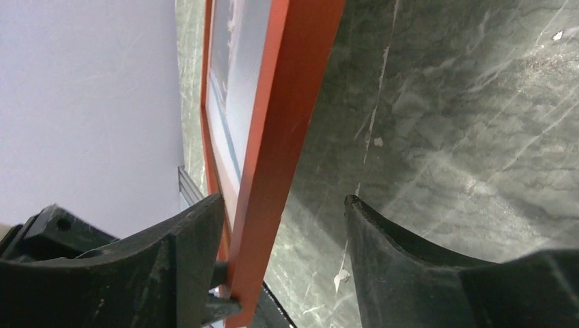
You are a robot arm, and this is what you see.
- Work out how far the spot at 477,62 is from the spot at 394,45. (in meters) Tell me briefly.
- 0.052 m
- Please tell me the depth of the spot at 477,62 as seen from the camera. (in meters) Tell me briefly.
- That's 0.146 m.
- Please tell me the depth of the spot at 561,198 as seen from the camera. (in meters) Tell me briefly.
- 0.127 m.
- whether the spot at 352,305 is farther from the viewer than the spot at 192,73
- no
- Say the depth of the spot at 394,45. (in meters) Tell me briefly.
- It's 0.182 m away.
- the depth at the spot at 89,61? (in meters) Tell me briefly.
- Maybe 0.532 m.
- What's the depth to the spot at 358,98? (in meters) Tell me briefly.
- The camera is 0.213 m from the spot at 358,98.
